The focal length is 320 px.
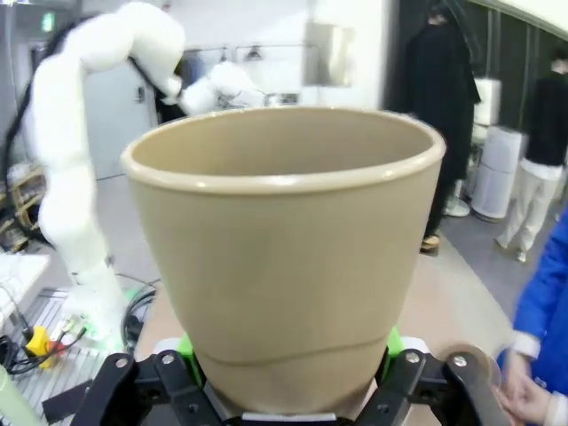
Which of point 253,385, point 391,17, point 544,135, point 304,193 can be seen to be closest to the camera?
point 304,193

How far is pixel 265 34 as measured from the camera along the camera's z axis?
3260mm

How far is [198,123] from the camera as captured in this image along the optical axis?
107 mm

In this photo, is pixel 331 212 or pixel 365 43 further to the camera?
pixel 365 43

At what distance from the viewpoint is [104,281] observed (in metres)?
0.649

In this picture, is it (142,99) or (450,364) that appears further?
(142,99)

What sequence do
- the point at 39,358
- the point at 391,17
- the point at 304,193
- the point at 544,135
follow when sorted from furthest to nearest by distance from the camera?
the point at 391,17 → the point at 544,135 → the point at 39,358 → the point at 304,193

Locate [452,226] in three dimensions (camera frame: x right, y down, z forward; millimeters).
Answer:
(1451, 31, 2558)

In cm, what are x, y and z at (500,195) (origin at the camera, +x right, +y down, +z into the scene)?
(195.8, -25.2, 248.5)

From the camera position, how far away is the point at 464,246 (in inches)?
89.99

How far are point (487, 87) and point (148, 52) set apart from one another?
2854 millimetres

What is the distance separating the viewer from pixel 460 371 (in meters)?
0.084

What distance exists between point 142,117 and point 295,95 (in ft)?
6.268

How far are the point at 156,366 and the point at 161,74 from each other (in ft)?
2.370

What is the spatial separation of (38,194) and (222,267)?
3.501 m

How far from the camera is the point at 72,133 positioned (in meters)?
0.506

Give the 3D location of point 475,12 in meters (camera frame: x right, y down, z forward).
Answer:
(2.607, -2.899, 3.189)

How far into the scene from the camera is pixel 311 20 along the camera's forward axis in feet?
10.469

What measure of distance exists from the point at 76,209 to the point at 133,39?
13.99 inches

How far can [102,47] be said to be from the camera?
464 mm

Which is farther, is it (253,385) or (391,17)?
(391,17)

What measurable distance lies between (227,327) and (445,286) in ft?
6.999

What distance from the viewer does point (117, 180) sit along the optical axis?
3.739 m
